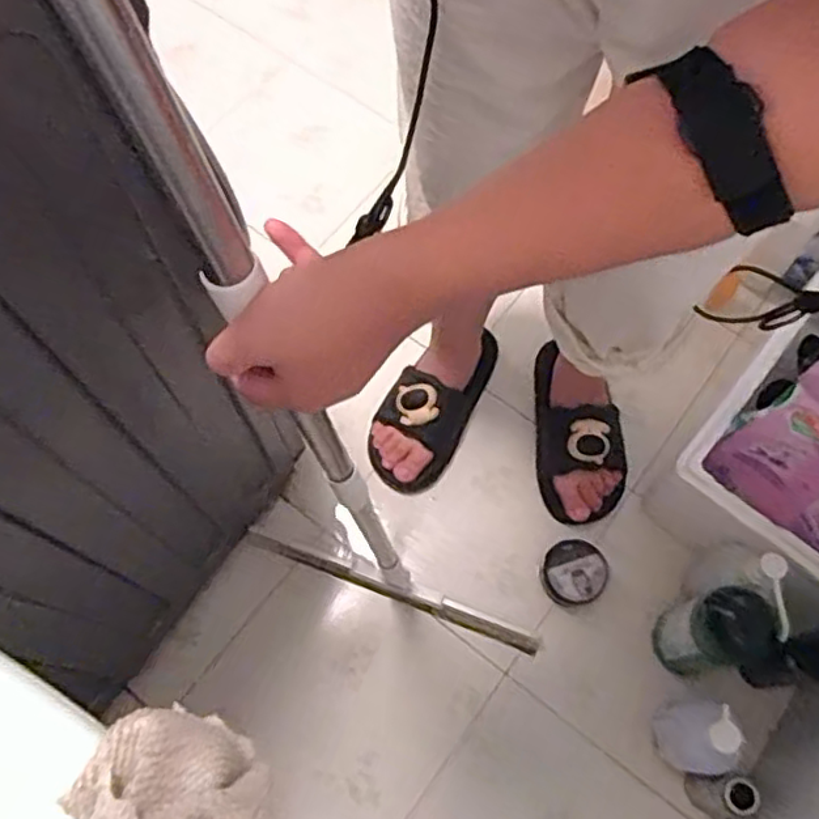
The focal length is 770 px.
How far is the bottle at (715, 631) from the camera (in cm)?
87.8
